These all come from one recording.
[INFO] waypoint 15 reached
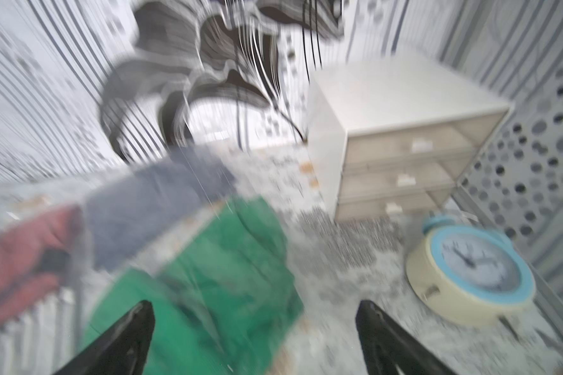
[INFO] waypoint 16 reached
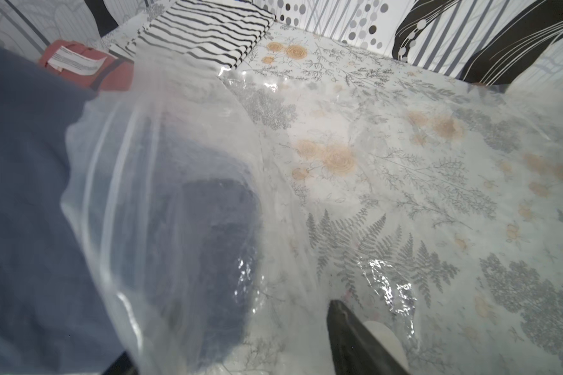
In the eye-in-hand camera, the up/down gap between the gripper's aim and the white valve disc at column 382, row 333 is 107 mm down.
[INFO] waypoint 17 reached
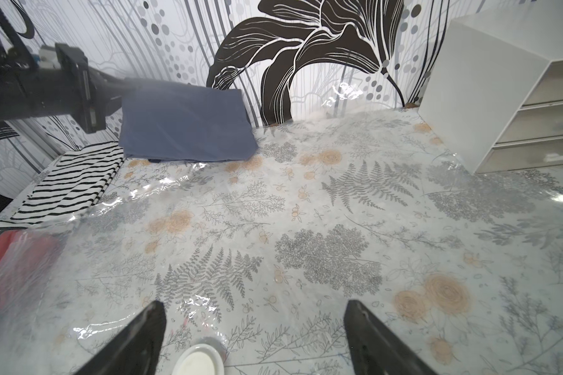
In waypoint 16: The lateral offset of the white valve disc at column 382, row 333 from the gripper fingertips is 114 mm to the right.
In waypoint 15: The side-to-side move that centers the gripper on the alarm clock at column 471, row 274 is 202 mm to the right.
